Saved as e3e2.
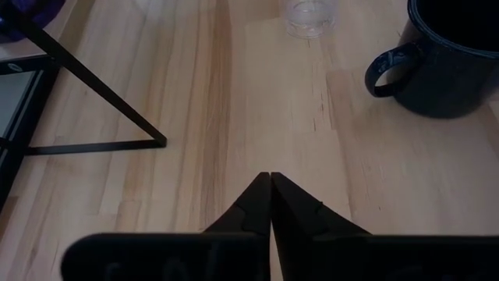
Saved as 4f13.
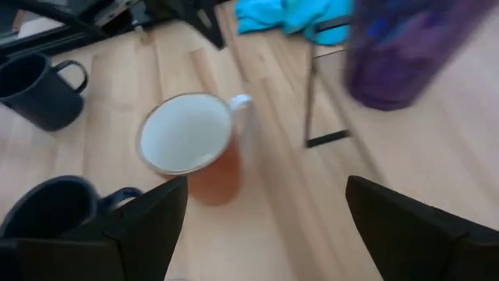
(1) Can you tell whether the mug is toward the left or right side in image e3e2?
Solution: right
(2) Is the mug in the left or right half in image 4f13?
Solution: left
